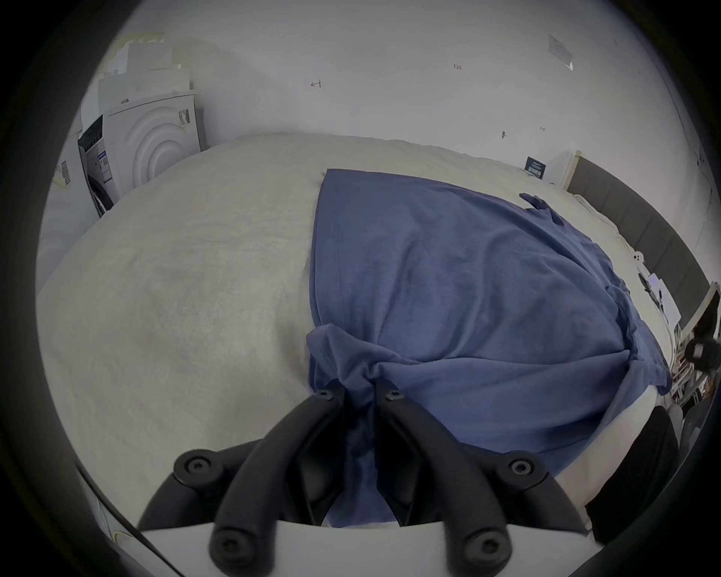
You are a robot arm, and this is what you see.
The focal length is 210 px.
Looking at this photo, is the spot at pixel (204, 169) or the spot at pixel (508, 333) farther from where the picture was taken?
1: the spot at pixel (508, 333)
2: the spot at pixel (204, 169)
2
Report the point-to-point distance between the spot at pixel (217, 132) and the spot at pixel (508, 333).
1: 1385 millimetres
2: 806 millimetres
1
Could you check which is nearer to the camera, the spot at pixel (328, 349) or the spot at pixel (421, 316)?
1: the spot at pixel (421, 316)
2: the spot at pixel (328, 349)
2
